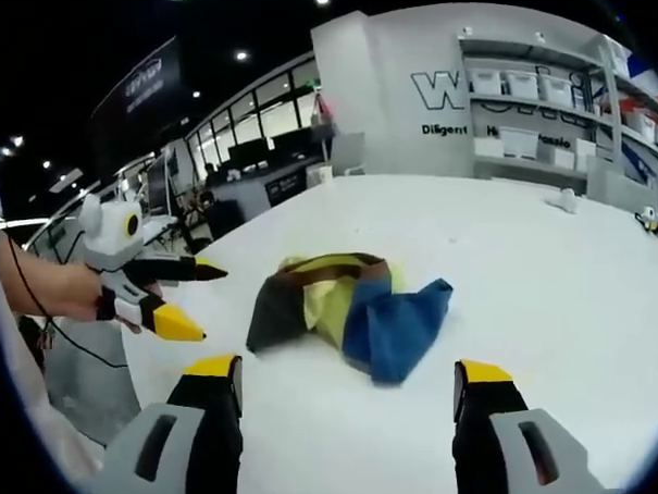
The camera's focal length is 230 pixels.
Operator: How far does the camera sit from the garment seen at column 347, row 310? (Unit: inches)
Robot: Roughly 10.7 inches from the viewpoint.
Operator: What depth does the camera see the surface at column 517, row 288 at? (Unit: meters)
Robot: It's about 0.271 meters away.
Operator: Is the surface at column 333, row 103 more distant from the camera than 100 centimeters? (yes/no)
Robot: yes
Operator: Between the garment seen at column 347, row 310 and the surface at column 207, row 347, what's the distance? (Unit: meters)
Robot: My estimate is 0.243 meters.
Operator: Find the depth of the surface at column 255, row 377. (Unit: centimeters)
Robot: Depth: 25.4 centimeters.
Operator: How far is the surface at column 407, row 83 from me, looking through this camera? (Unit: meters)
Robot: I'd say 2.010 meters.
